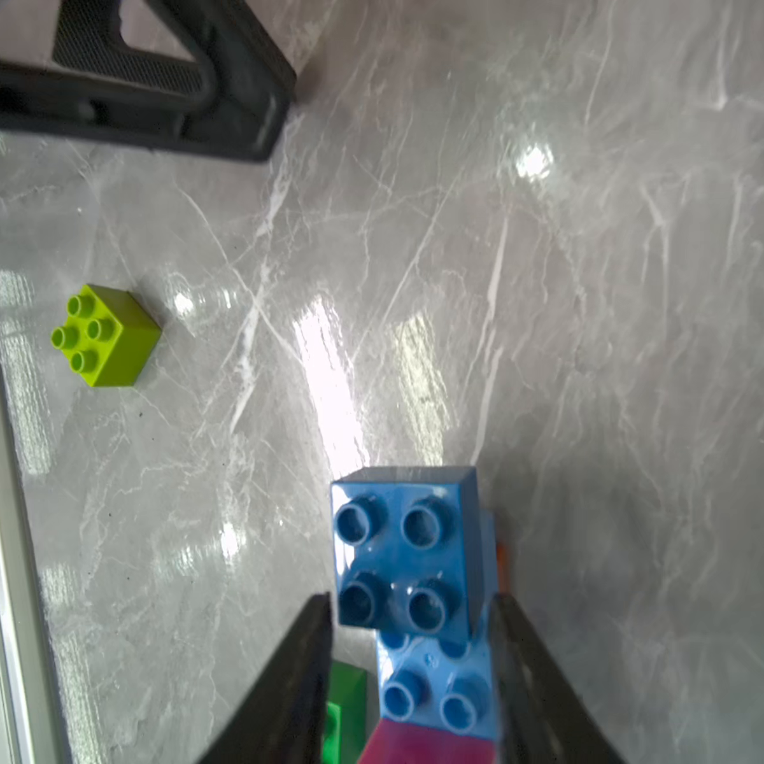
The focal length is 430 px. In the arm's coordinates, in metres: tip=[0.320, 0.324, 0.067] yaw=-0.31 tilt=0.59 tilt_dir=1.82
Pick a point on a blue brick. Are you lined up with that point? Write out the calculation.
Blue brick: pixel (405, 513)
Spot straight below the gripper: (414, 617)
Error right in the picture ≈ 0.000 m
Error up in the picture ≈ 0.023 m
Picture right, in the arm's axes = (cos(yaw), sin(yaw)) = (cos(-0.31), sin(-0.31)) = (0.952, -0.305)
Picture up, in the arm's axes = (-sin(yaw), cos(yaw)) = (0.305, 0.952)
Move = error right · picture right + error up · picture up = 0.000 · (0.952, -0.305) + 0.023 · (0.305, 0.952) = (0.007, 0.022) m
New position = tip + move = (0.320, 0.324) + (0.007, 0.022) = (0.327, 0.346) m
Distance to move = √(0.007² + 0.022²) = 0.023 m
Lined up (within 0.02 m)? 0.023 ≥ 0.02, so no
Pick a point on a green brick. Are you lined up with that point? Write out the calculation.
Green brick: pixel (108, 335)
Spot straight below the gripper: (414, 617)
Error right in the picture ≈ -0.152 m
Error up in the picture ≈ 0.067 m
Picture right, in the arm's axes = (cos(yaw), sin(yaw)) = (cos(-0.31), sin(-0.31)) = (0.952, -0.305)
Picture up, in the arm's axes = (-sin(yaw), cos(yaw)) = (0.305, 0.952)
Move = error right · picture right + error up · picture up = -0.152 · (0.952, -0.305) + 0.067 · (0.305, 0.952) = (-0.124, 0.110) m
New position = tip + move = (0.320, 0.324) + (-0.124, 0.110) = (0.196, 0.434) m
Distance to move = √((-0.124)² + 0.110²) = 0.166 m
Lined up (within 0.02 m)? 0.166 ≥ 0.02, so no
